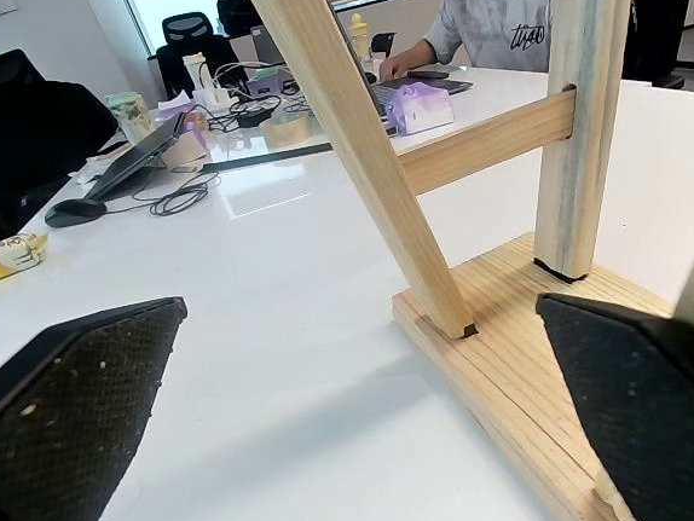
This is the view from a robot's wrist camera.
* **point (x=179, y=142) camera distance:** 800 millimeters
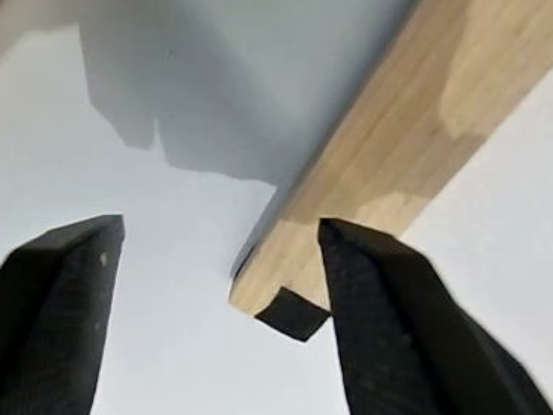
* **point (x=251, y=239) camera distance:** 134 millimeters
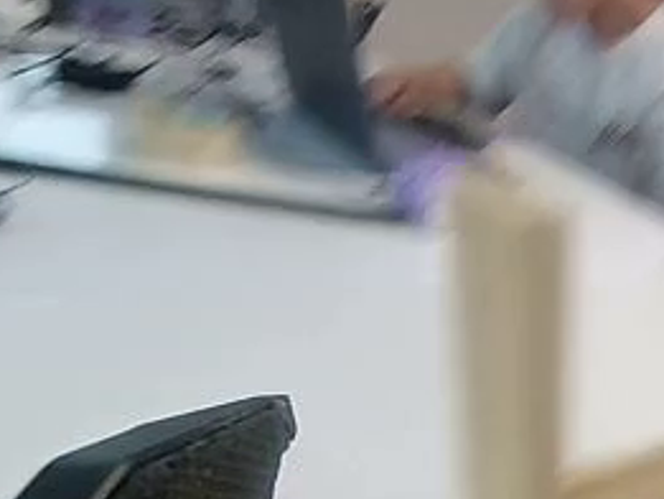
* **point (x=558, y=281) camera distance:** 164 millimeters
